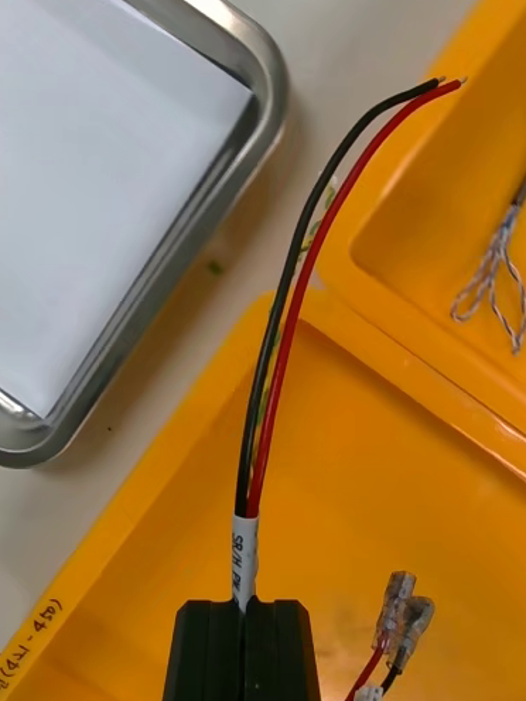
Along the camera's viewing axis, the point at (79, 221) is 29.6cm out.
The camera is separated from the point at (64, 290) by 30.3cm.
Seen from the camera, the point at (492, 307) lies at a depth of 29.5cm.
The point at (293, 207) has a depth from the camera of 29.3cm.
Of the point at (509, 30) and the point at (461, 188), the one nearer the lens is the point at (509, 30).
